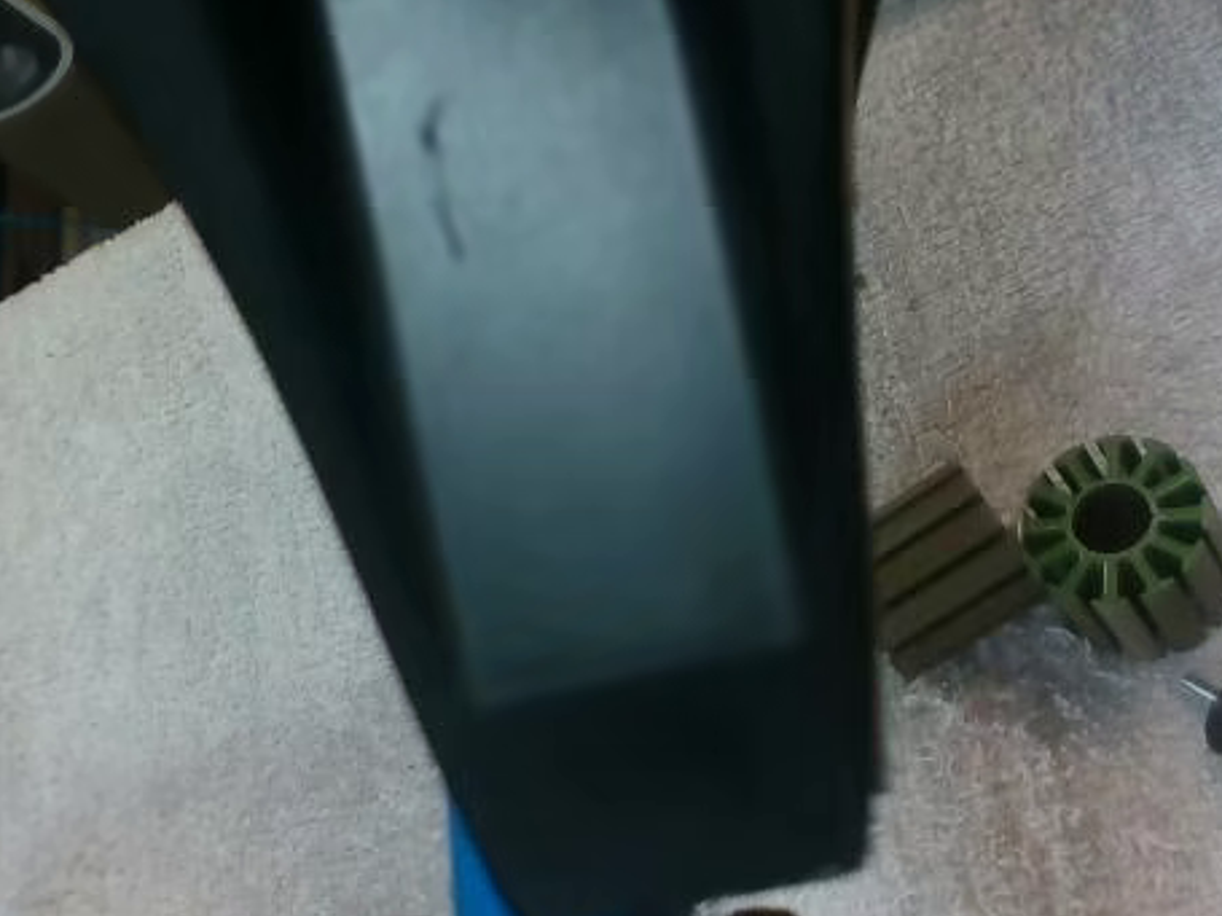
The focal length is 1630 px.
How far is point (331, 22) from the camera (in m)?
0.089
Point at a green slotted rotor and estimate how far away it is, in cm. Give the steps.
Pixel: (1126, 546)
Edge pixels: (1077, 446), (1178, 648)
Size in pixels = sqrt((1178 - 1077)^2 + (648 - 446)^2) = 226 px
True size ≈ 5.2 cm
Distance from the camera = focal length * true size / size in pixels = 1630 * 5.2 / 226 = 37.5 cm
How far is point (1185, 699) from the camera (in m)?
0.380
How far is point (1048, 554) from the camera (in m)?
0.371
